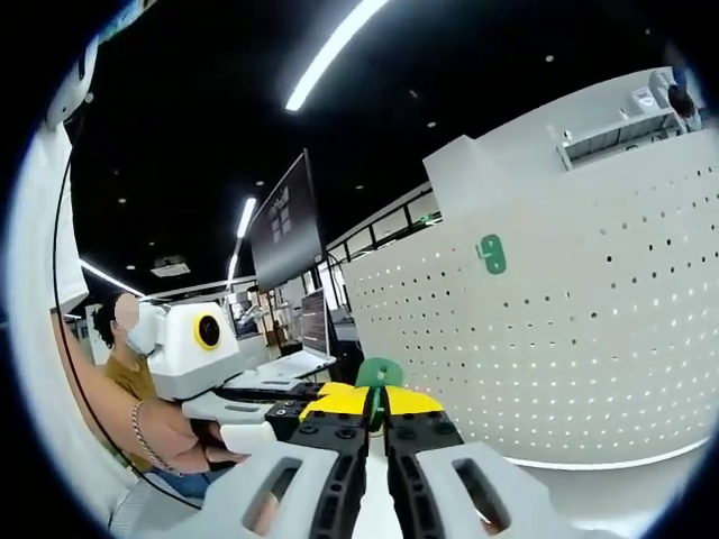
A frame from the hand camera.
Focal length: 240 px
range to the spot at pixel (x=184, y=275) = 4.51 m
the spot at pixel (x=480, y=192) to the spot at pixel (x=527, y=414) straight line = 2.69 m
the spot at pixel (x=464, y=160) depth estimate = 2.49 m
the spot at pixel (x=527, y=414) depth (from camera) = 0.22 m
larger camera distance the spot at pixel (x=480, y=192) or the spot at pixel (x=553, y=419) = The spot at pixel (x=480, y=192)
